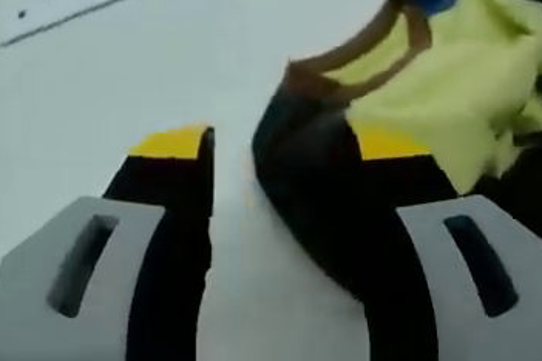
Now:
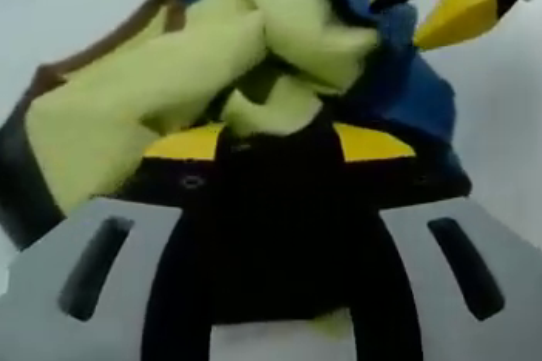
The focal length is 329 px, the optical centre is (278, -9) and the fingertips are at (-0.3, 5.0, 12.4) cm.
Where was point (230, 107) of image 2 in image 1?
[525, 114]
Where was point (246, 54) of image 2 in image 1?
[536, 72]
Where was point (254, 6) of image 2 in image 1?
[523, 32]
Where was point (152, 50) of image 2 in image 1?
[452, 60]
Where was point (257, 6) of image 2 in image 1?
[528, 32]
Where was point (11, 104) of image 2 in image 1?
[260, 101]
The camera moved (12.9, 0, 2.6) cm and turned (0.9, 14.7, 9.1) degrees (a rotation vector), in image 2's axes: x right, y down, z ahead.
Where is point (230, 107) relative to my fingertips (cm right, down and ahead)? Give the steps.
In image 1: (525, 114)
Lens distortion: too large to triangulate
Depth: about 13.5 cm
Right of the camera: about -2.1 cm
Down from the camera: about 5.0 cm
From the fingertips = (right, down, depth) - fingertips = (-2.1, 5.0, 13.5) - (-0.3, 5.0, 12.4) = (-1.8, 0.0, 1.1) cm
Between the fingers? maybe
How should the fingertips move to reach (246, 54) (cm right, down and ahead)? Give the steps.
In image 1: (536, 72)
Lens distortion: too large to triangulate
Depth: about 15.1 cm
Right of the camera = (x - centre x) * depth / focal length = (246 - 278) * 15.1 / 329 = -1.5 cm
Down from the camera = (y - centre y) * depth / focal length = (54 - (-9)) * 15.1 / 329 = 2.9 cm
From the fingertips = (right, down, depth) - fingertips = (-1.5, 2.9, 15.1) - (-0.3, 5.0, 12.4) = (-1.2, -2.1, 2.7) cm
Between the fingers? no
